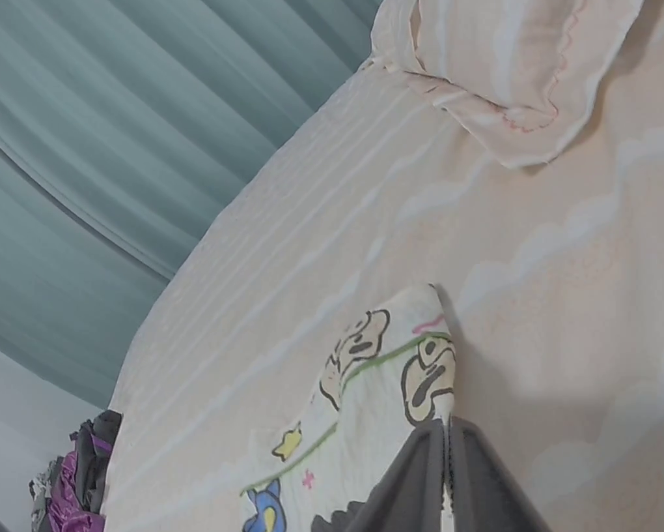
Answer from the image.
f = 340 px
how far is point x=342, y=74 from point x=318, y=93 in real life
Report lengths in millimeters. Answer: Just about 114 mm.
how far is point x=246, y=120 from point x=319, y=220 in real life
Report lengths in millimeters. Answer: Just about 1087 mm.
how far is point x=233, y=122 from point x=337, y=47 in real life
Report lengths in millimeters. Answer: Just about 478 mm.
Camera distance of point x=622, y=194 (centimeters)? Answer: The camera is 9.7 cm from point x=622, y=194.
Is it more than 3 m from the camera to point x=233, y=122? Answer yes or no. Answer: No.
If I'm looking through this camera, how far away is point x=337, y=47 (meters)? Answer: 1.115 m from the camera.
